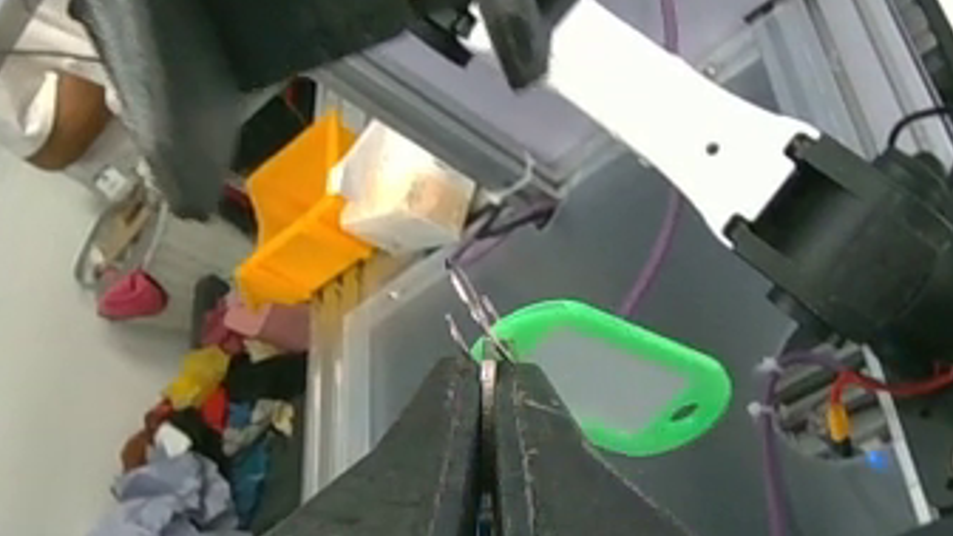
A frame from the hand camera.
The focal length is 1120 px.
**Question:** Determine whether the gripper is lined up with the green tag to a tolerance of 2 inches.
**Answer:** yes

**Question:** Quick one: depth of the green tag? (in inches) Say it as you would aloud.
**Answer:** seven inches

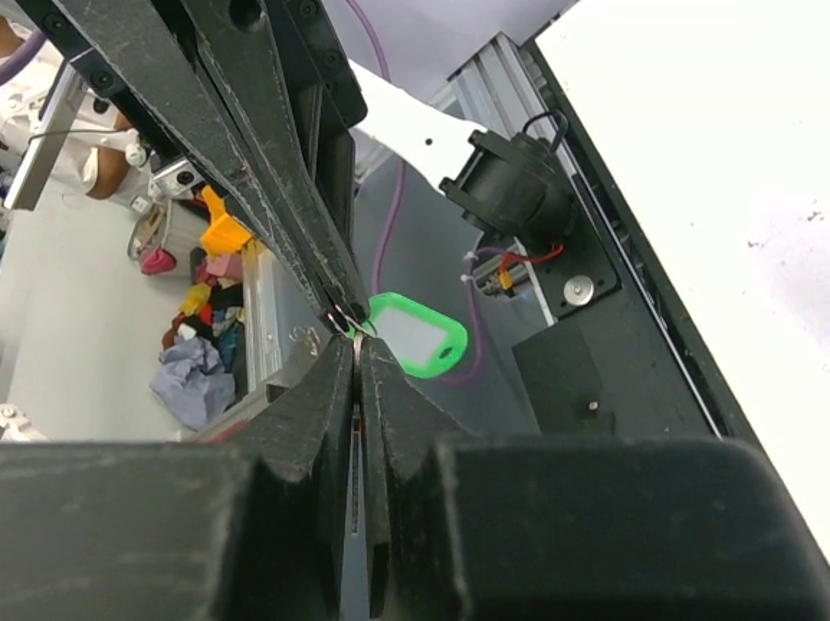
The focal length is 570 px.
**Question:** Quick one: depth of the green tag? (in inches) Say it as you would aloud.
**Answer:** seven inches

